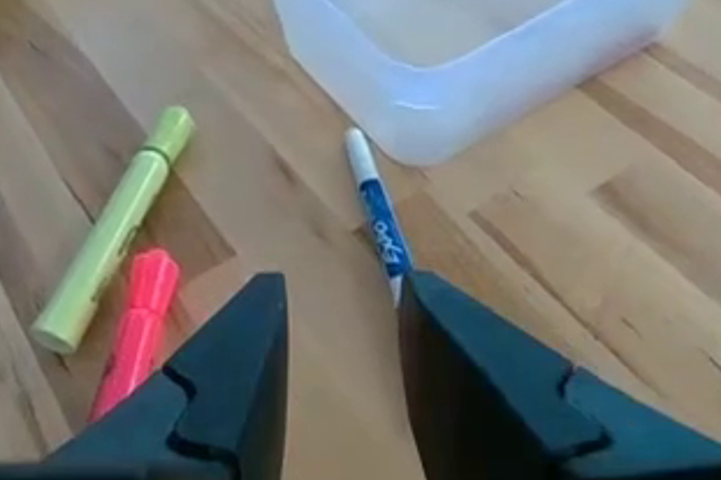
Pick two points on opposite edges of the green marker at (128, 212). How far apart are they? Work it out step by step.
Actual size ≈ 12.0 cm
Edges: (47, 349), (188, 114)
Size in pixels = √((188 - 47)² + (349 - 114)²) = 274 px
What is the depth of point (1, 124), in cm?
37.1
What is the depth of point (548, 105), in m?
0.348
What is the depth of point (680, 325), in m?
0.274
